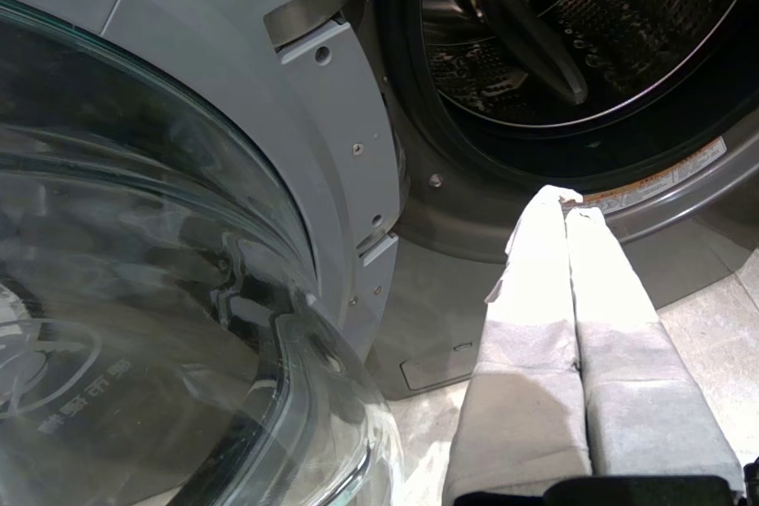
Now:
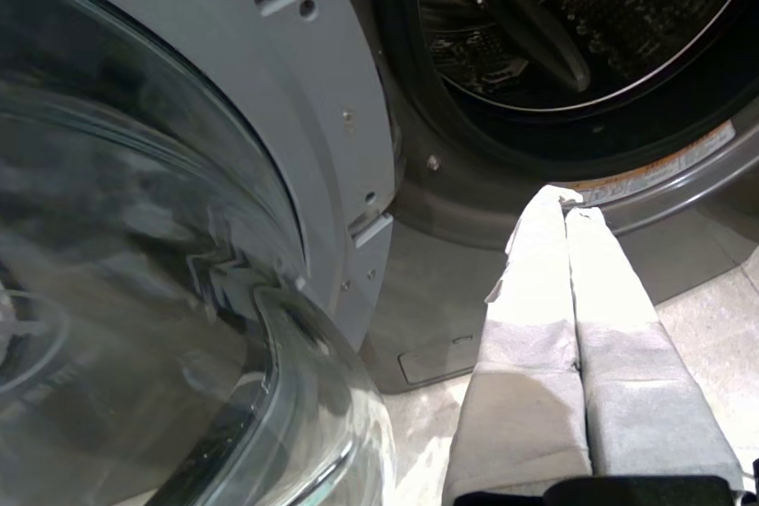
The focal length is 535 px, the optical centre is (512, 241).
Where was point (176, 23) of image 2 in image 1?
[205, 73]
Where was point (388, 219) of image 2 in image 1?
[394, 238]
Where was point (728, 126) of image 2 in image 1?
[720, 141]
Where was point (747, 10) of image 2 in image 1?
[738, 30]
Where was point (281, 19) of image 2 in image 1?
[298, 66]
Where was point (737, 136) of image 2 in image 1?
[728, 151]
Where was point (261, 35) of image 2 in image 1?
[279, 78]
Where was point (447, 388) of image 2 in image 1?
[448, 393]
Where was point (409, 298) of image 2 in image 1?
[411, 308]
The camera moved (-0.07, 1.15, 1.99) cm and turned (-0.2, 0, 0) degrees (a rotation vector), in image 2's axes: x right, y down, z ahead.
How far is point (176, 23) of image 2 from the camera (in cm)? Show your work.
In image 1: (205, 73)
Lens distortion: small
With the camera's turn undone = (205, 73) rotated by (0.2, 0, 0) degrees = (205, 71)
Shift in y = 71 - 23 = 48 px
Pixels from centre = 71 - 241 = -170 px
Depth = (focal length * move down - pixels from centre * move ahead) / shift = (535 * 1.15 - (-170) * 1.99) / 48 = (615.25 - (-338.3)) / 48 = 953.55 / 48 = 19.9 cm
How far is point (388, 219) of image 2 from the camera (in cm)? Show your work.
In image 1: (394, 238)
Lens distortion: small
With the camera's turn undone = (394, 238) rotated by (0.2, 0, 0) degrees = (394, 236)
Shift in y = 236 - 219 = 17 px
Pixels from centre = 236 - 241 = -5 px
Depth = (focal length * move down - pixels from centre * move ahead) / shift = (535 * 1.15 - (-5) * 1.99) / 17 = (615.25 - (-9.95)) / 17 = 625.2 / 17 = 36.8 cm
